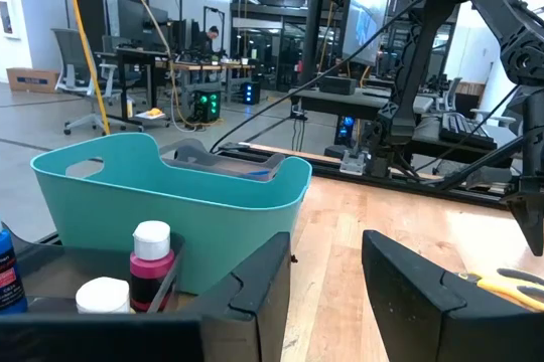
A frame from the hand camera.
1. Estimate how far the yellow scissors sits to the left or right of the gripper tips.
right: 0.279 metres
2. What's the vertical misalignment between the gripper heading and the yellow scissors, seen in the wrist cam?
down: 0.209 metres
